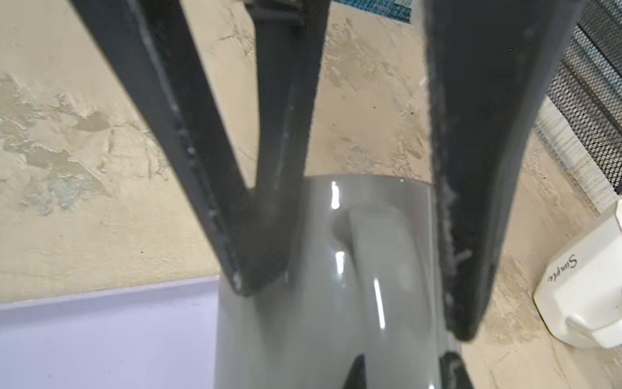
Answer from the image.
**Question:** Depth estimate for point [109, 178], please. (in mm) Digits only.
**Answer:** 294

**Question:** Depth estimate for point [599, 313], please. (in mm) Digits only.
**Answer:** 309

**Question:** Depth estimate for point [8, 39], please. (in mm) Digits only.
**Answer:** 324

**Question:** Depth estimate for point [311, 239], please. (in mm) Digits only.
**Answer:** 105

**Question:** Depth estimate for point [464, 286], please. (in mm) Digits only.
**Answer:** 78

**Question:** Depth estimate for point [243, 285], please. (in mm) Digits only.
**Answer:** 98

